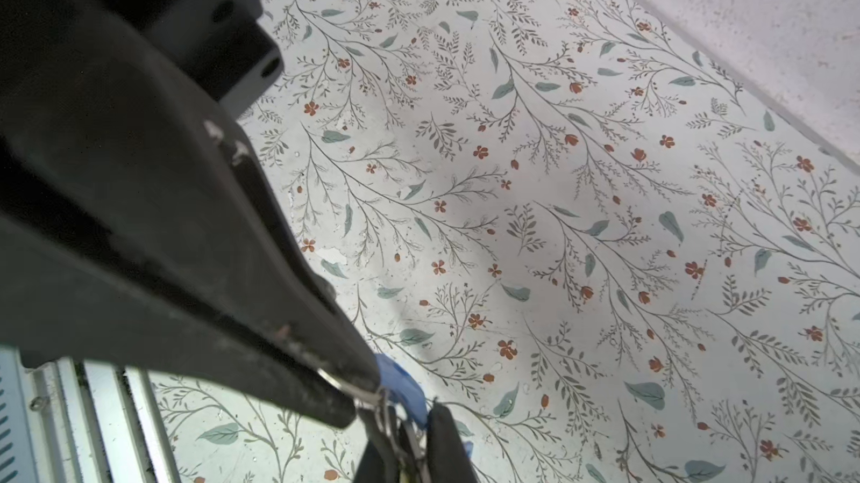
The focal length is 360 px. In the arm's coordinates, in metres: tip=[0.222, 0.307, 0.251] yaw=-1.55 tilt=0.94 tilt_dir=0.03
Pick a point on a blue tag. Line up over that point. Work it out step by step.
Blue tag: pixel (406, 384)
Where the gripper would land: (412, 426)
Gap right in the image ≈ -0.001 m
Gap up in the image ≈ 0.009 m
Image right, in the arm's axes = (cos(yaw), sin(yaw)) = (cos(-1.55), sin(-1.55)) = (0.021, -1.000)
Image up, in the arm's axes = (-sin(yaw), cos(yaw)) = (1.000, 0.021)
Move = gap right * image right + gap up * image up = -0.001 * (0.021, -1.000) + 0.009 * (1.000, 0.021) = (0.009, 0.001) m
Target = tip + move = (0.222, 0.307) + (0.009, 0.001) = (0.231, 0.308) m
Distance to move = sqrt(0.009^2 + 0.001^2) = 0.009 m
Lined up before moving (within 0.02 m)? 0.009 < 0.02, so yes
